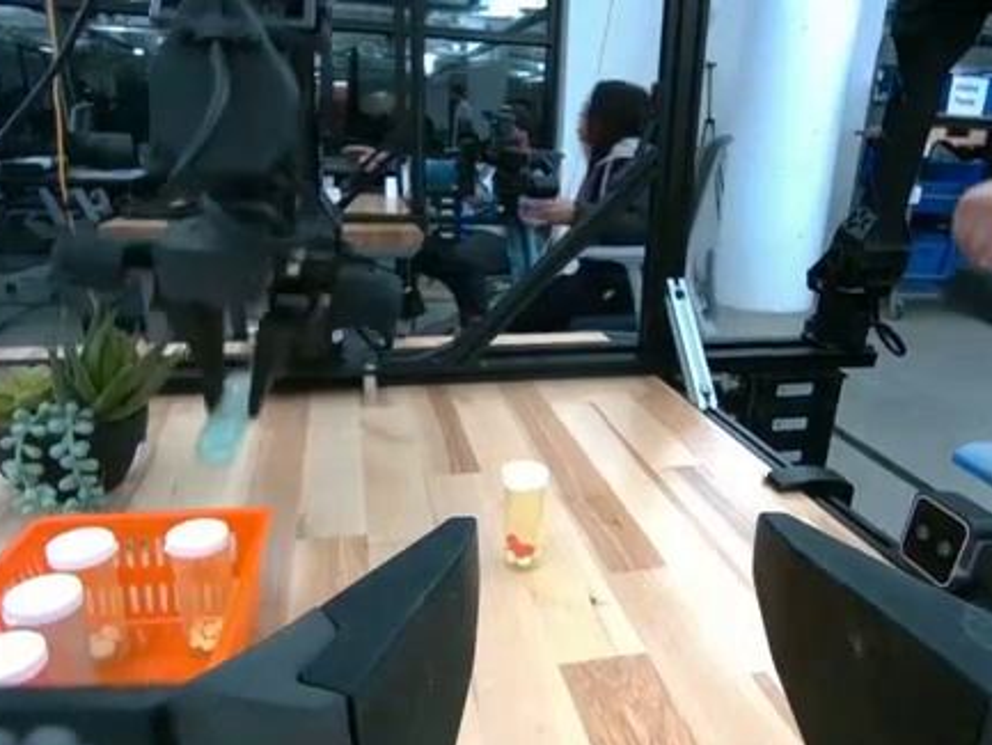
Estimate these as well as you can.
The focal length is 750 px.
Using clock directions with 12 straight ahead, is the round white cap located at column 85, row 546 nearer 9 o'clock or 3 o'clock for someone behind the camera facing the same way? -> 9 o'clock
If the hand sits mid-frame, which side of it, left or right, has less room to spare because of the basket located at column 163, row 663? -> left
